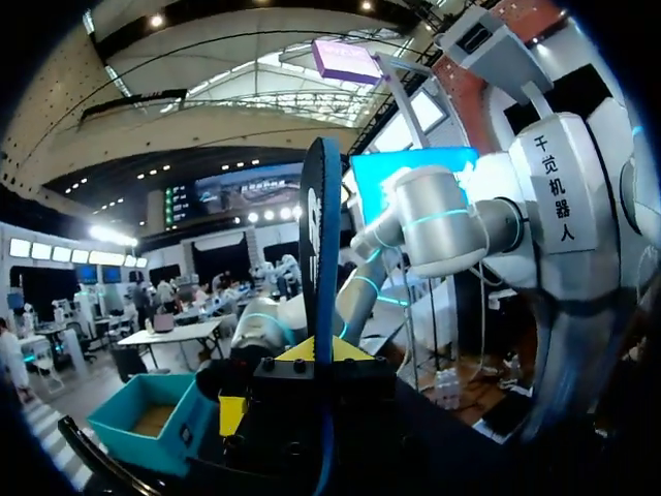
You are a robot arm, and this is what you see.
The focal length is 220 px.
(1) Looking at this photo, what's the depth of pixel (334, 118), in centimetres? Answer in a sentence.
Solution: Pixel (334, 118) lies at roughly 538.4 cm from the camera.
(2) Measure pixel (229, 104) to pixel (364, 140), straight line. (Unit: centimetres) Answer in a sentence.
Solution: Measured point to point, pixel (229, 104) and pixel (364, 140) are 386.7 cm apart.
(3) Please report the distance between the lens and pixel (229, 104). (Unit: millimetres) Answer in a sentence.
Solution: The range from the camera to pixel (229, 104) is 4578 mm.
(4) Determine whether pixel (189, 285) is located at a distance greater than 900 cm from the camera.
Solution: no
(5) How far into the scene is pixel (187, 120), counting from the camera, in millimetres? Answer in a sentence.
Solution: Pixel (187, 120) is at a depth of 4152 mm.
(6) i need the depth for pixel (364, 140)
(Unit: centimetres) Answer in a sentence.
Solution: Along the camera's viewing axis, pixel (364, 140) is 502.3 cm out.
